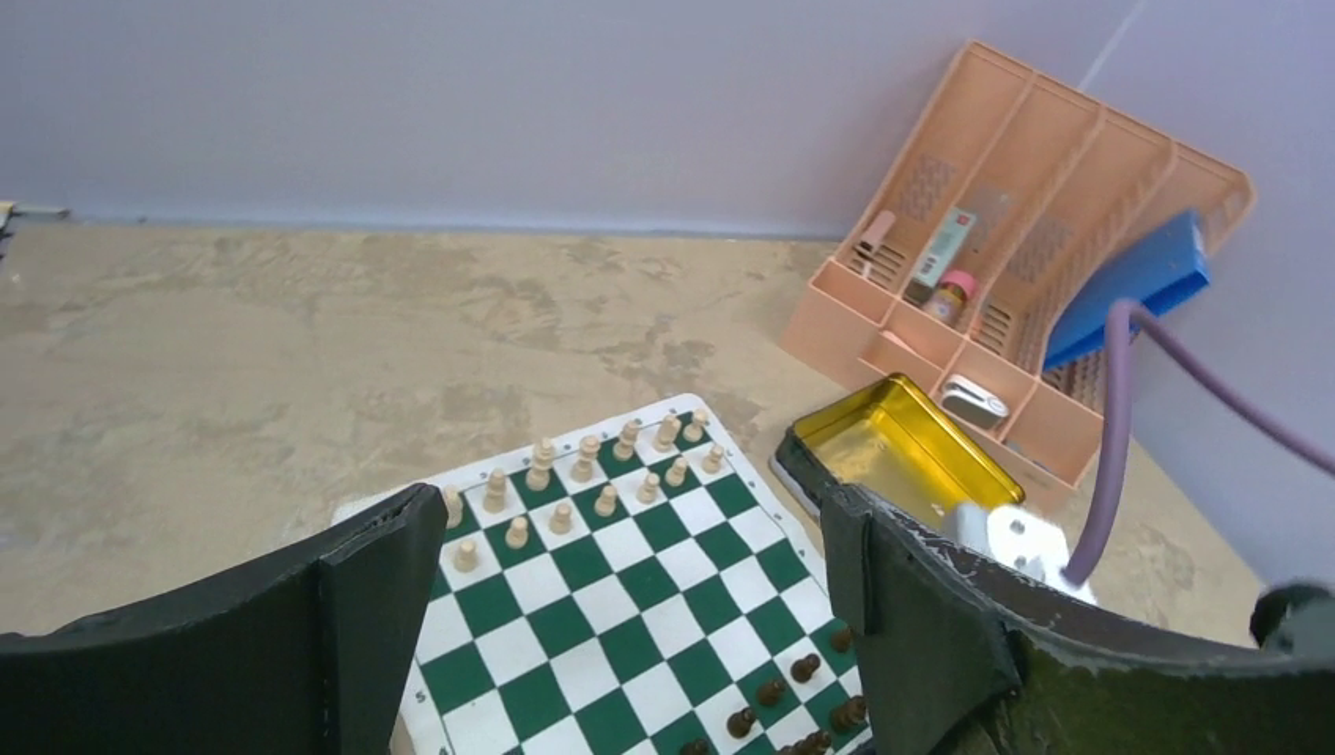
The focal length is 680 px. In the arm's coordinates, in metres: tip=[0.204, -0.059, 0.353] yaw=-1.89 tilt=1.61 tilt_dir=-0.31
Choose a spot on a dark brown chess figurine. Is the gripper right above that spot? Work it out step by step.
Dark brown chess figurine: pixel (803, 667)
Going straight down, the gripper lands: below the picture
Gap right in the picture ≈ 0.195 m
Gap up in the picture ≈ 0.109 m
Picture right, in the arm's axes = (cos(yaw), sin(yaw)) = (cos(-1.89), sin(-1.89)) = (-0.314, -0.949)
Picture up, in the arm's axes = (-sin(yaw), cos(yaw)) = (0.949, -0.314)
Move = gap right × picture right + gap up × picture up = 0.195 × (-0.314, -0.949) + 0.109 × (0.949, -0.314) = (0.042, -0.219) m
New position = tip + move = (0.204, -0.059) + (0.042, -0.219) = (0.246, -0.278) m
Distance to move = √(0.042² + (-0.219)²) = 0.223 m
Lined up (within 0.02 m)? 0.223 ≥ 0.02, so no
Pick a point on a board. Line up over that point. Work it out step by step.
Board: pixel (614, 633)
Going straight down, the gripper lands: below the picture
Gap right in the picture ≈ 0.057 m
Gap up in the picture ≈ 0.124 m
Picture right, in the arm's axes = (cos(yaw), sin(yaw)) = (cos(-1.89), sin(-1.89)) = (-0.314, -0.949)
Picture up, in the arm's axes = (-sin(yaw), cos(yaw)) = (0.949, -0.314)
Move = gap right × picture right + gap up × picture up = 0.057 × (-0.314, -0.949) + 0.124 × (0.949, -0.314) = (0.100, -0.093) m
New position = tip + move = (0.204, -0.059) + (0.100, -0.093) = (0.304, -0.152) m
Distance to move = √(0.100² + (-0.093)²) = 0.137 m
Lined up before moving (within 0.02 m)? 0.137 ≥ 0.02, so no
